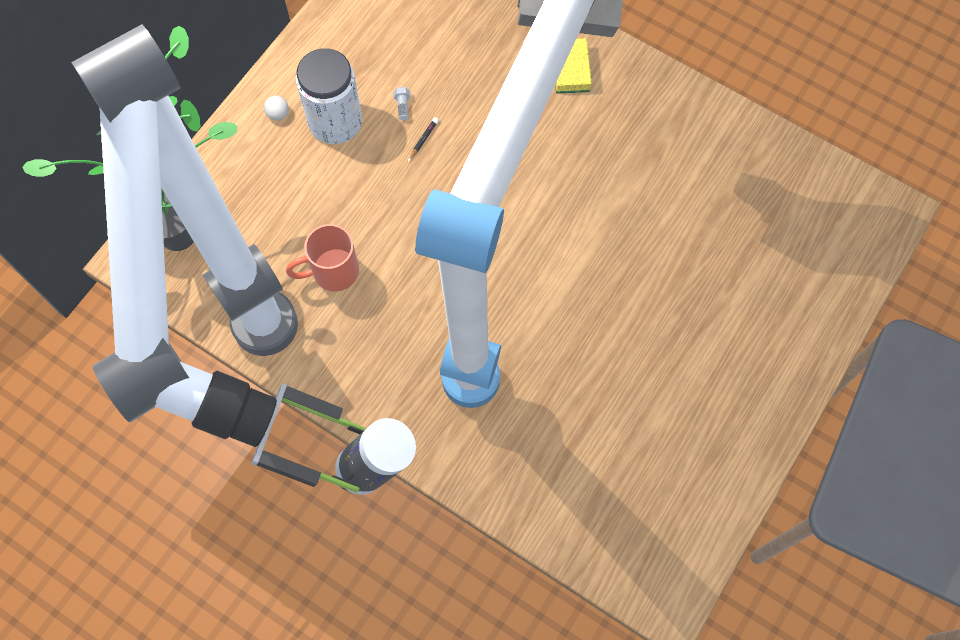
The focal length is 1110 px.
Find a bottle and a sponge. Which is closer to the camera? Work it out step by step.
Bottle: pixel (376, 455), depth ≈ 124.2 cm
Sponge: pixel (576, 70), depth ≈ 183.4 cm
Depths: 124.2 < 183.4
Closer: bottle
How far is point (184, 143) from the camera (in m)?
1.255
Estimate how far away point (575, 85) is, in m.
1.829
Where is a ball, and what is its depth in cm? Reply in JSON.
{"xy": [276, 107], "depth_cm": 179.7}
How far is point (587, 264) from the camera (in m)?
1.746
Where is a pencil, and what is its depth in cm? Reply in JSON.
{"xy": [424, 137], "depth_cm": 181.1}
